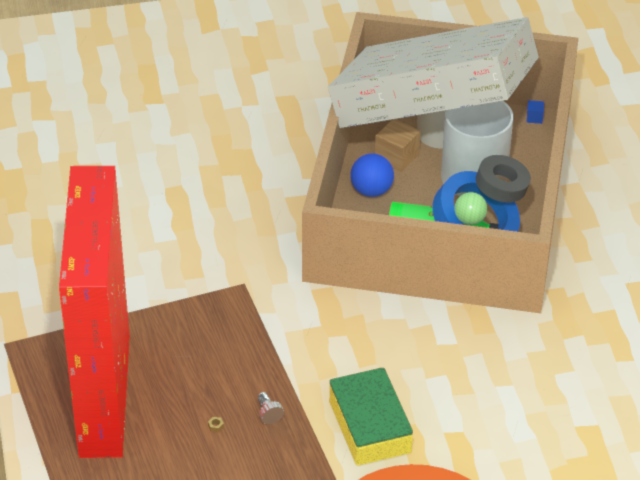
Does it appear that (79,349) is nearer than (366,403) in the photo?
Yes

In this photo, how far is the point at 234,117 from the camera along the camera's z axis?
9.038 feet

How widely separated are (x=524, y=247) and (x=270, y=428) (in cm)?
37.4

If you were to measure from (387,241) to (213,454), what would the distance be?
0.344m

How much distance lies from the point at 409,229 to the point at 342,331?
0.152m

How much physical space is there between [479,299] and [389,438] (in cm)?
27.5

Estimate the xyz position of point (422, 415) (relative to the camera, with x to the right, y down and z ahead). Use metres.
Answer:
(0.120, 0.206, 2.374)

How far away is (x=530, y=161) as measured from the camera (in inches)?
105.93

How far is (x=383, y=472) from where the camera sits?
7.512 feet

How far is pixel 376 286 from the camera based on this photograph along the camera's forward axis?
251.3 cm

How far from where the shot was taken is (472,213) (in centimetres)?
246.0

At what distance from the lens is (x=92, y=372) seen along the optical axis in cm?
221.9

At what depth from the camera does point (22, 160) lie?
268.9 cm

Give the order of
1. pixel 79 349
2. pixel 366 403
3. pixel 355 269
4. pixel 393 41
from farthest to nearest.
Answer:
pixel 393 41
pixel 355 269
pixel 366 403
pixel 79 349

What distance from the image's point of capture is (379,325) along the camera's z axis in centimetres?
247.8

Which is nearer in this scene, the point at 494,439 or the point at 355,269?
the point at 494,439

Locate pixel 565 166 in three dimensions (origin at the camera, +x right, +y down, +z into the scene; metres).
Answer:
(0.326, -0.098, 2.688)
